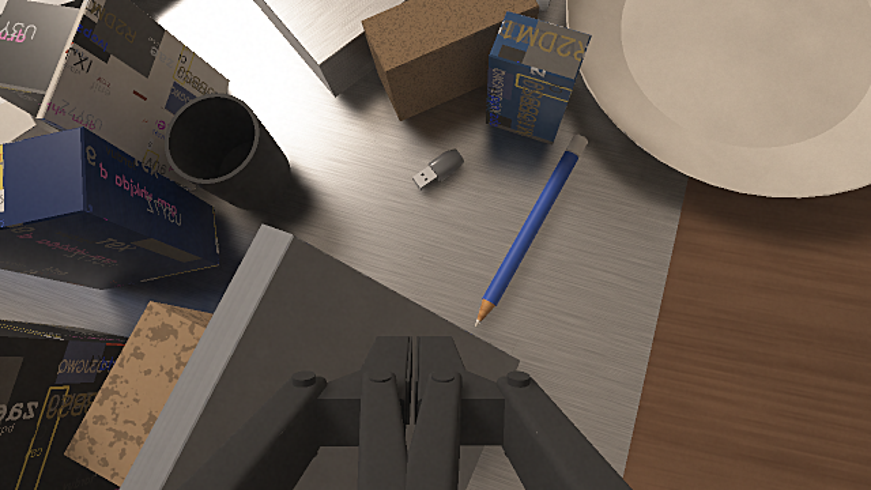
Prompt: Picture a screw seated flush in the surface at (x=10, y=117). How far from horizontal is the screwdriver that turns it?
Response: 90°

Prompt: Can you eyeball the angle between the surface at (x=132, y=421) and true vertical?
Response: 90°

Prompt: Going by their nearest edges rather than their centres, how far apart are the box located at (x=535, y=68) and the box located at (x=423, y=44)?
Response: 0.005 m

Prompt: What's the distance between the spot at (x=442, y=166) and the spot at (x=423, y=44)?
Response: 0.066 m

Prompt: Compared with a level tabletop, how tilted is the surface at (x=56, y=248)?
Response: 90°

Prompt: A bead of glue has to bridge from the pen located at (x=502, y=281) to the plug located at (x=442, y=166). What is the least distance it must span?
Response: 0.047 m

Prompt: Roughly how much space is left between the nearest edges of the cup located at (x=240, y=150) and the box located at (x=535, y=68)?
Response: 0.116 m

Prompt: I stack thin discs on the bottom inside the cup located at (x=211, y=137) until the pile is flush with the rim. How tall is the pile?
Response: 0.049 m

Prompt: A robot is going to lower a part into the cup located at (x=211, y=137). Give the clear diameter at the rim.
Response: 0.044 m

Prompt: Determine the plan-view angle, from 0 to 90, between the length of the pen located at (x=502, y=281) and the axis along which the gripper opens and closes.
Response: 60°

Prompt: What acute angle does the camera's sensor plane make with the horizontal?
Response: 14°

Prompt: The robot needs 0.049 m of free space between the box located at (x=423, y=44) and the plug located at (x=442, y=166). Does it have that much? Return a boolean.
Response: false

